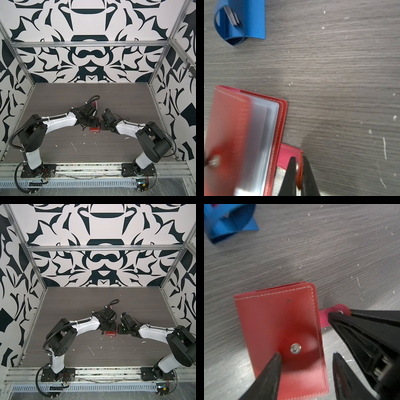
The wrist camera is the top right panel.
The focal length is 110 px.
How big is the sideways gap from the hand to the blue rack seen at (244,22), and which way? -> 5.4 cm to the left
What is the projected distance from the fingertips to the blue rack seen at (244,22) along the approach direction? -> approx. 6.9 cm
